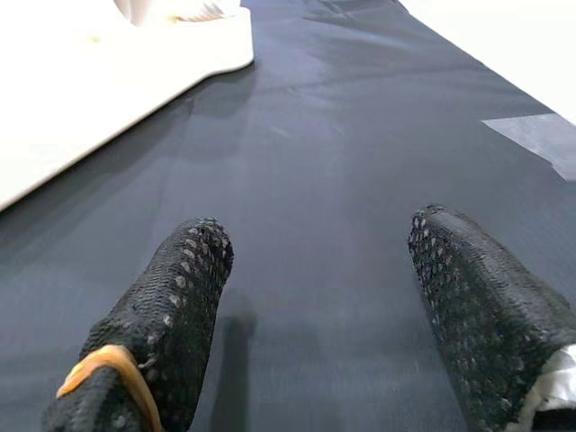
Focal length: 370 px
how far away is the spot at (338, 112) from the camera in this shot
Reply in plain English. Looks like 0.264 m.
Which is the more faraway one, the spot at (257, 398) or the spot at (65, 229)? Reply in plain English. The spot at (65, 229) lies farther out.
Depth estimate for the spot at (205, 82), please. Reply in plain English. The depth is 0.320 m.
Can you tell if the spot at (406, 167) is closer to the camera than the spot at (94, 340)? No
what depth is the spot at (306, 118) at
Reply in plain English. Maybe 0.260 m.
